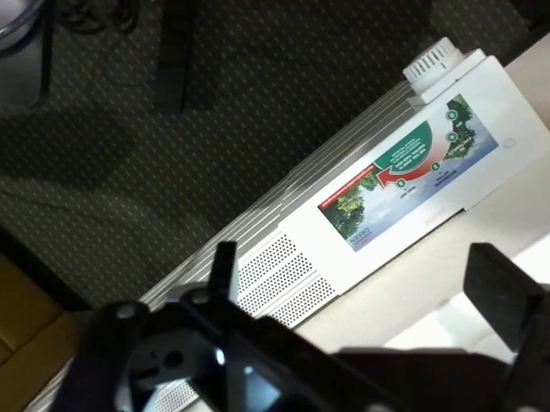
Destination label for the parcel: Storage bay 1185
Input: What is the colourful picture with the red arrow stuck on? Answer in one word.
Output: Heater
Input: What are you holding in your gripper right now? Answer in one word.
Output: Nothing
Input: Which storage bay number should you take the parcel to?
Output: The parcel should go to storage bay 1185.
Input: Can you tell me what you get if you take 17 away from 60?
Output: Taking 17 away from 60 leaves 43.
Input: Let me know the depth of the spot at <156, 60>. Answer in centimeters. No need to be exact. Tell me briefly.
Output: Estimated at 108 centimeters.
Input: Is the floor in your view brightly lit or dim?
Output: The floor looks dim and dark.
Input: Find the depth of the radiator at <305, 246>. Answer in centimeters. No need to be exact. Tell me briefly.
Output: About 52 centimeters.
